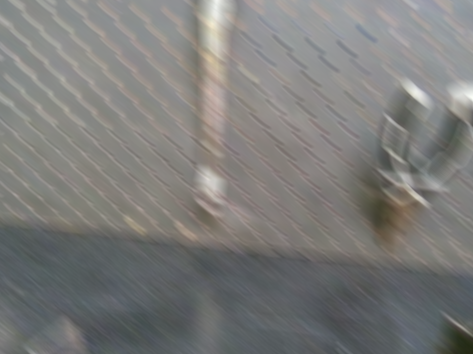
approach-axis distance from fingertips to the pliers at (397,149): 21.4 cm
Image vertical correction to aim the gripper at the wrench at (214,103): Up
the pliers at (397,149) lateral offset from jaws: 10.0 cm to the right
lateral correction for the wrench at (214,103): 4.8 cm to the left
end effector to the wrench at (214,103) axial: 24.8 cm
